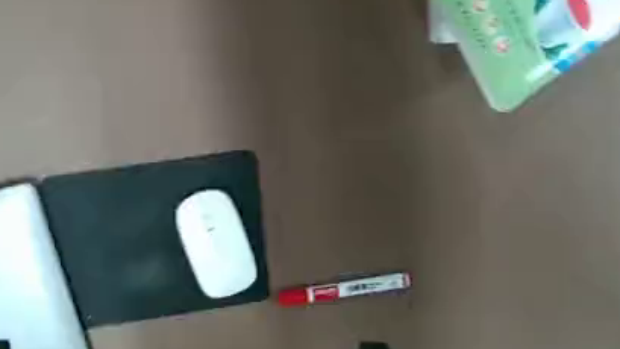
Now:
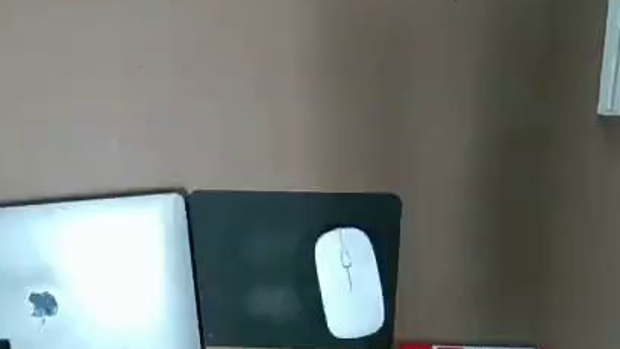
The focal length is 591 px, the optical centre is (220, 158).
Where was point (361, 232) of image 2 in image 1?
[220, 194]
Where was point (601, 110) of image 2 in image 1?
[432, 39]
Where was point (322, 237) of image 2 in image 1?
[182, 205]
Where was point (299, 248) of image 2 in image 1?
[161, 219]
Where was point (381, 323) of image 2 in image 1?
[254, 278]
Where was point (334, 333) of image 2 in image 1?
[208, 294]
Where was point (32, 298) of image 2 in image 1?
out of view
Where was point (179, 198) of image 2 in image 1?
[30, 188]
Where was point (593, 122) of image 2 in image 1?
[427, 52]
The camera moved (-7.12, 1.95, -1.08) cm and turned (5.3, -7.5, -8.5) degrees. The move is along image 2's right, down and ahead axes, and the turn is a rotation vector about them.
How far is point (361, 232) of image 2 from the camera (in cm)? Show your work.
In image 1: (220, 194)
Lens distortion: small
Without the rotation = (220, 194) rotated by (-5.3, 7.5, 8.5) degrees = (288, 255)
Parallax in x = 288 - 361 = -73 px
Pixels from centre = 288 - 220 = 68 px
Depth = (focal length * move right - pixels from centre * move ahead) / parallax = (591 * (-7.12) - 68 * (-1.08)) / (-73) = (-4207.92 - (-73.44)) / (-73) = -4134.48 / (-73) = 56.6 cm
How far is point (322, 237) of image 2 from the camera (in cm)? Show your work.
In image 1: (182, 205)
Lens distortion: small
Without the rotation = (182, 205) rotated by (-5.3, 7.5, 8.5) degrees = (249, 260)
Parallax in x = 249 - 322 = -73 px
Pixels from centre = 249 - 220 = 29 px
Depth = (focal length * move right - pixels from centre * move ahead) / parallax = (591 * (-7.12) - 29 * (-1.08)) / (-73) = (-4207.92 - (-31.32)) / (-73) = -4176.6 / (-73) = 57.2 cm
